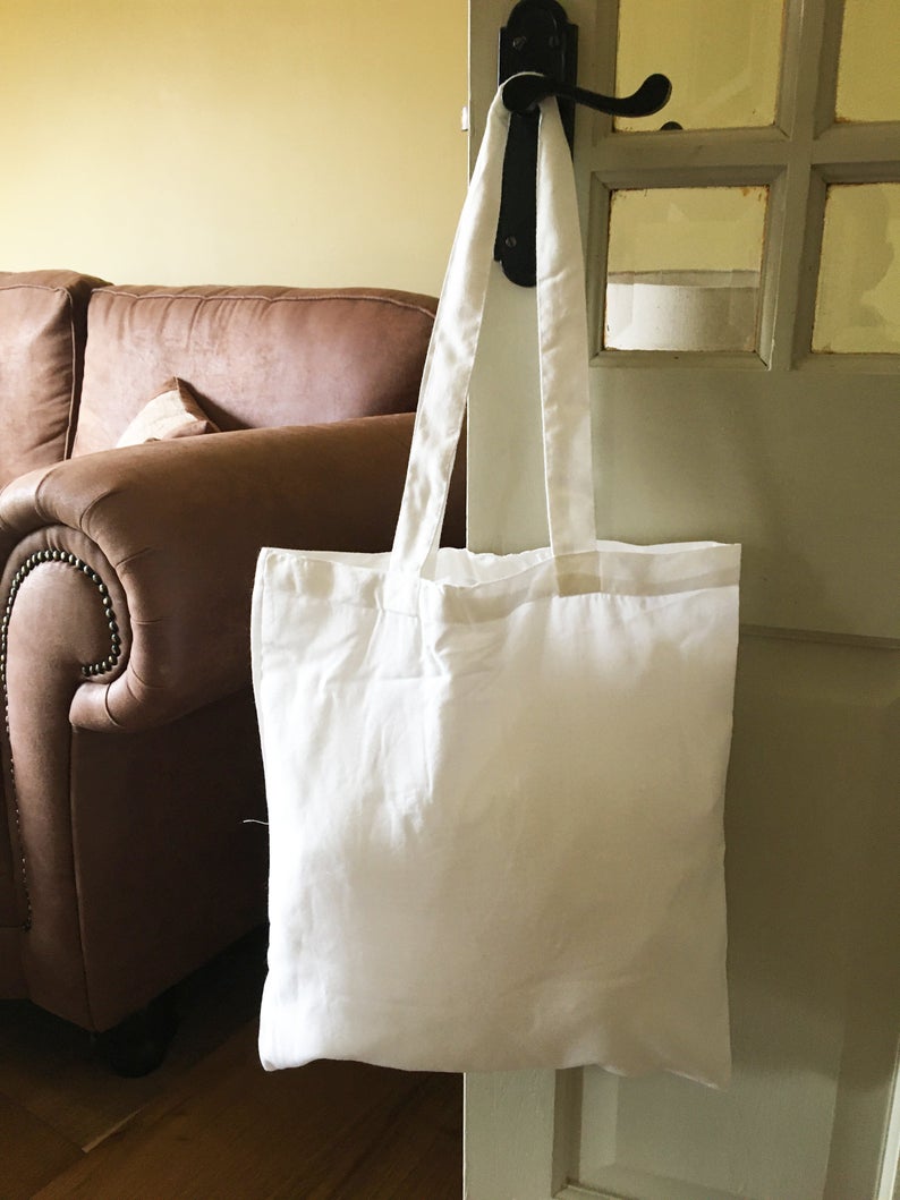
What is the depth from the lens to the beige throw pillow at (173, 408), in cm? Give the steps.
Opposite edges: (116, 446), (219, 428)
Real size across the line of sight: about 16.3 cm
Size in pixels = sqrt((219 - 116)^2 + (446 - 428)^2) = 105 px
Focal length: about 950 px
Distance from the camera = focal length * real size / size in pixels = 950 * 16.3 / 105 = 147.5 cm
